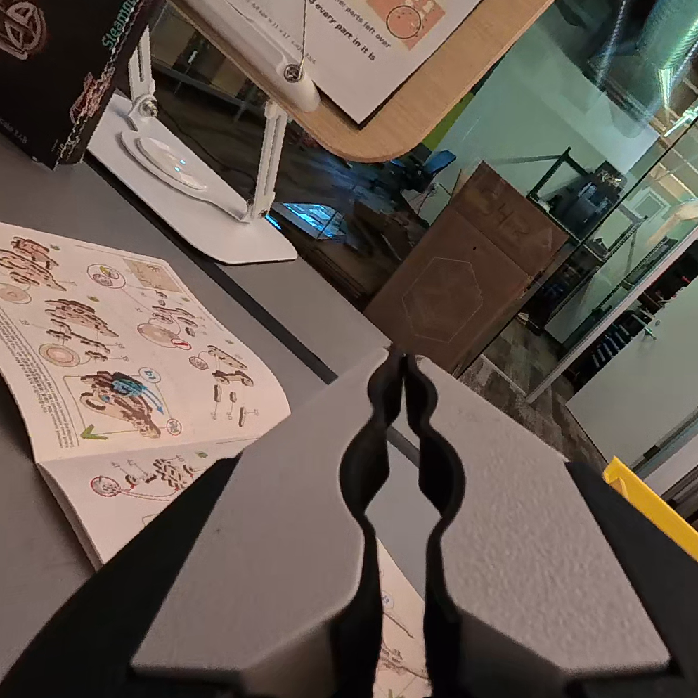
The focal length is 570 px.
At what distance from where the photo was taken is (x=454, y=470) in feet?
0.30

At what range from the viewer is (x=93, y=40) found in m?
0.36

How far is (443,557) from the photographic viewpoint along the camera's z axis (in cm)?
7.4

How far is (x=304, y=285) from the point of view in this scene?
1.735ft

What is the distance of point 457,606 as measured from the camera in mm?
67
